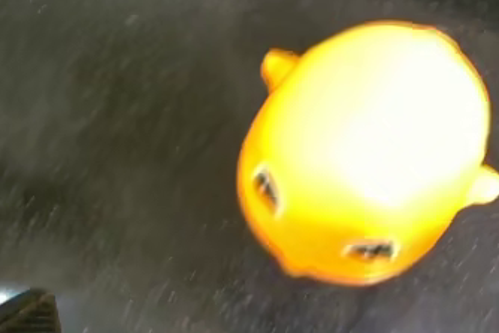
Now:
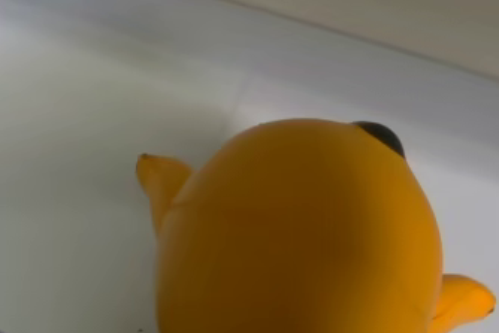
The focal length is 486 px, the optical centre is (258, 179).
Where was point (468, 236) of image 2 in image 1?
out of view
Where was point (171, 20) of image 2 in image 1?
out of view
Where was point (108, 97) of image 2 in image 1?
out of view
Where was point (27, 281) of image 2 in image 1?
out of view
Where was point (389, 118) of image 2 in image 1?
out of view
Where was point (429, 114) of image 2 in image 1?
out of view
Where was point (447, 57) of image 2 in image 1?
out of view
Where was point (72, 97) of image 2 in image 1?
out of view
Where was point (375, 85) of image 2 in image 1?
out of view
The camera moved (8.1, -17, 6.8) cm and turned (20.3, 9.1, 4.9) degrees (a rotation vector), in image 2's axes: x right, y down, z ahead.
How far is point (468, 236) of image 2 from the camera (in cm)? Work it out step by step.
Match in image 1: out of view, so can't triangulate
Estimated depth ≈ 19.8 cm
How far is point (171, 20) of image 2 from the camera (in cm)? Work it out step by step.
Match in image 1: out of view, so can't triangulate
Estimated depth ≈ 25.7 cm
